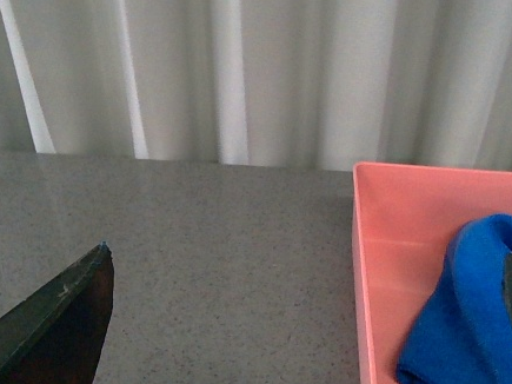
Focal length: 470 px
(1) Robot, how far forward along the approach axis is the bright blue fluffy microfibre towel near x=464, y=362 from your fingertips? A rough figure will do.
Solution: The bright blue fluffy microfibre towel: 176 millimetres.
(2) Please say if the bright blue fluffy microfibre towel is on the left or right of the tool.
Solution: It's right for the bright blue fluffy microfibre towel.
